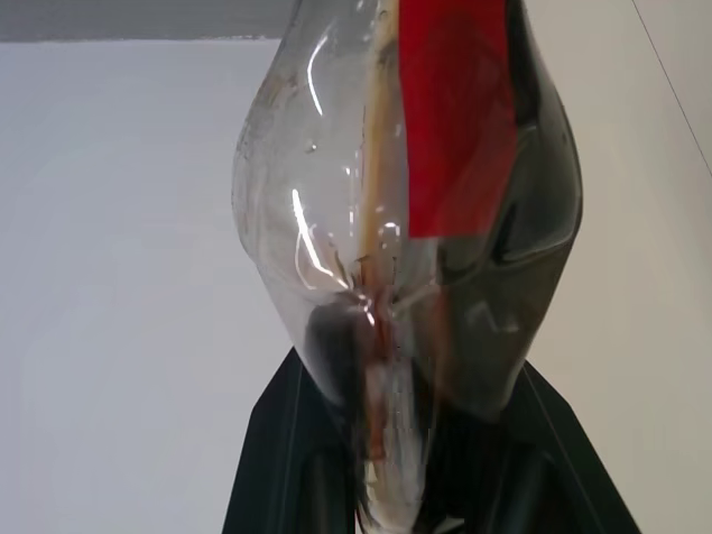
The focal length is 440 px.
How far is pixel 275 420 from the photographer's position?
66 millimetres

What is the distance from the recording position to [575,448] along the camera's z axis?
0.07m

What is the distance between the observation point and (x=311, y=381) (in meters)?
0.07

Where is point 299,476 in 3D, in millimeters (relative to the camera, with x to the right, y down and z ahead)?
(-8, 28, 59)

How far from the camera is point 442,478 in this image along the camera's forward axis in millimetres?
65

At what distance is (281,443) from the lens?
2.47 inches

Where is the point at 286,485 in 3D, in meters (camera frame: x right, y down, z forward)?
(-0.009, 0.029, 0.057)

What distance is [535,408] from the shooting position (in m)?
0.07

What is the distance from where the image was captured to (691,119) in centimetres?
29.1

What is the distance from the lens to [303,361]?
6.9 cm

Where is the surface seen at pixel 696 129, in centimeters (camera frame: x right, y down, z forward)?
(22.5, -9.1, 28.7)

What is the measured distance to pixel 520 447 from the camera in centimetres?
6.4
